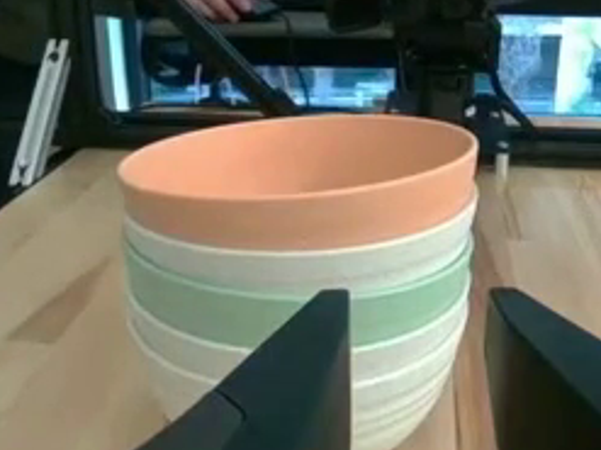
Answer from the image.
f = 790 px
Q1. What is the direct line distance between the surface at (368, 302) and the surface at (414, 6) in millimeters?
A1. About 358mm.

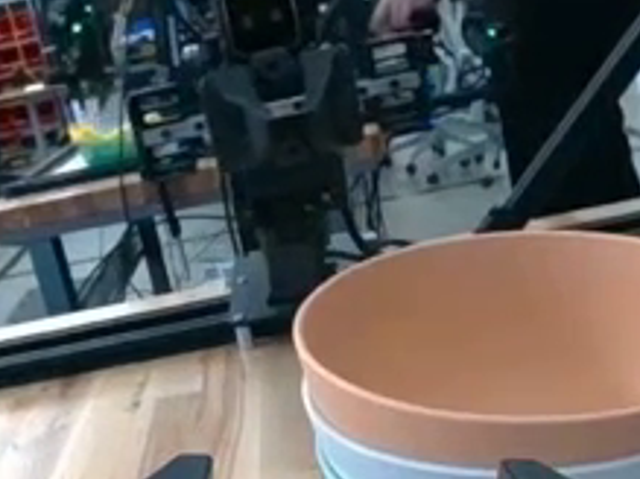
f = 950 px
Q2. What is the direct line distance between the surface at (24, 147) and the surface at (173, 389) in millimeters?
A2. About 5197mm.

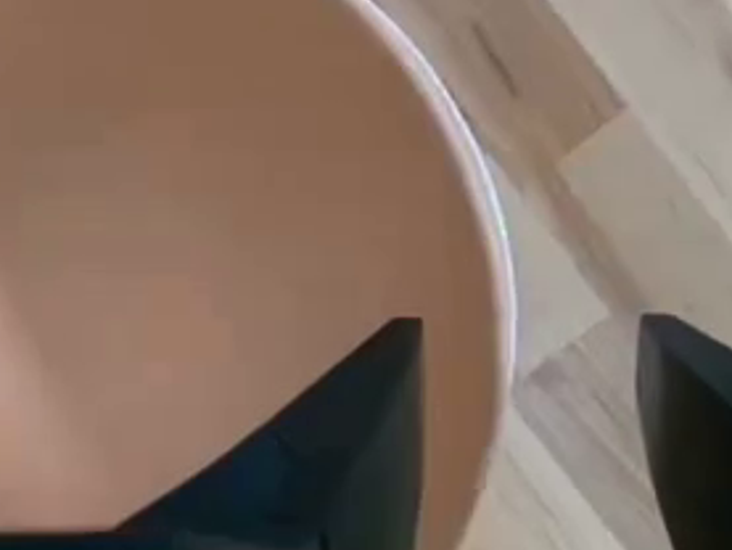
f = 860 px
Q3. What is the direct line distance between the surface at (714, 268) and the surface at (632, 485) in millimeters?
A3. About 78mm.

